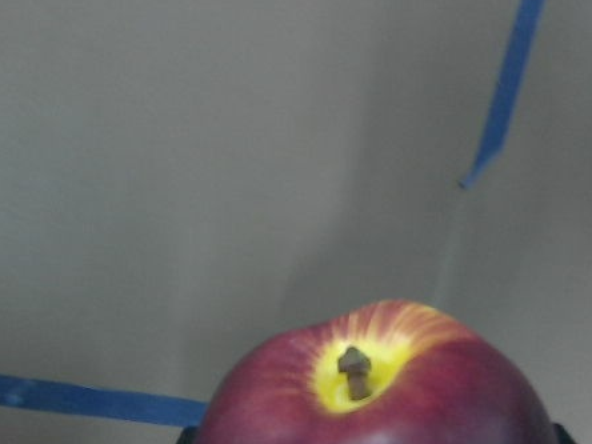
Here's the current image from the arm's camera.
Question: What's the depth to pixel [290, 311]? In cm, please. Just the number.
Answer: 20.5

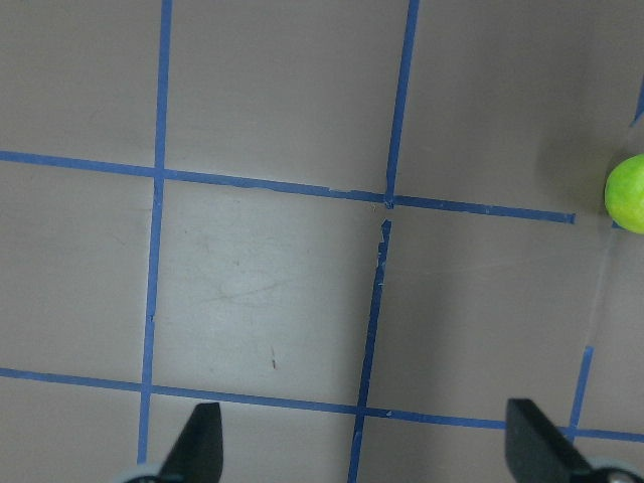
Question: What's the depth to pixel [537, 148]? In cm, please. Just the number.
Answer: 47.7

